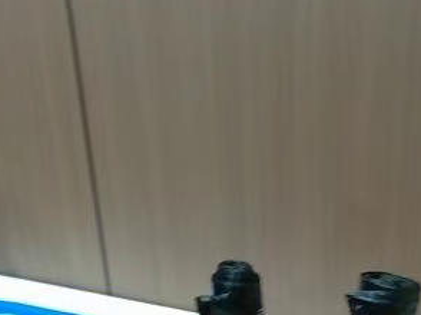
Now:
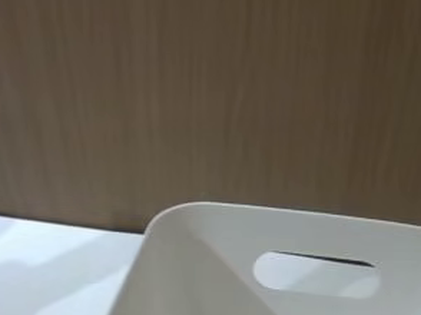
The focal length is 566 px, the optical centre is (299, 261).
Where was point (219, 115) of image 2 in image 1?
out of view
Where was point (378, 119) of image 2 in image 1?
out of view
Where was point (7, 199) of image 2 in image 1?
out of view
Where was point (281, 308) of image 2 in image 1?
out of view
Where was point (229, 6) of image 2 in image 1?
out of view
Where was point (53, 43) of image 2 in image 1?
out of view
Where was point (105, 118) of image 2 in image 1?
out of view
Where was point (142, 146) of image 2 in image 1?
out of view
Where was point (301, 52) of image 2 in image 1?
out of view
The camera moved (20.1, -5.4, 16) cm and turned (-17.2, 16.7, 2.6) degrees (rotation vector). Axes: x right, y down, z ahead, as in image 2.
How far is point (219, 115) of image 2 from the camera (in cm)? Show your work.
Same point in image 1: out of view, so can't triangulate
Depth by eye ≈ 41.9 cm
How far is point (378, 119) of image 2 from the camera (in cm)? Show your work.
Same point in image 1: out of view, so can't triangulate
Depth by eye ≈ 40.8 cm
